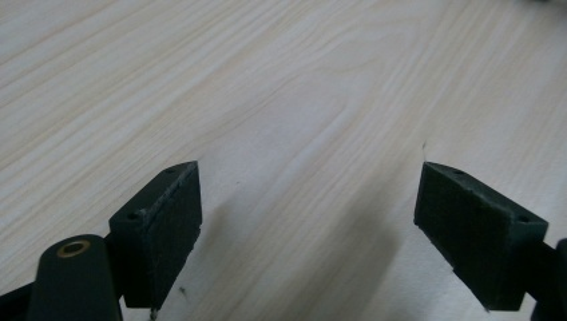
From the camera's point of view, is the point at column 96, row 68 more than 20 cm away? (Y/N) N
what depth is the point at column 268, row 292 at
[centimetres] Approximately 10 cm.
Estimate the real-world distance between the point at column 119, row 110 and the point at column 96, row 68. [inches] Around 1 in.
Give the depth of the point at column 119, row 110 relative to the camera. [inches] Looks like 5 in.
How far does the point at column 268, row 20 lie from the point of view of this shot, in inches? The point at column 268, row 20 sits about 6 in away.
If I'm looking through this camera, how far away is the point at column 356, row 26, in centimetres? About 15 cm.
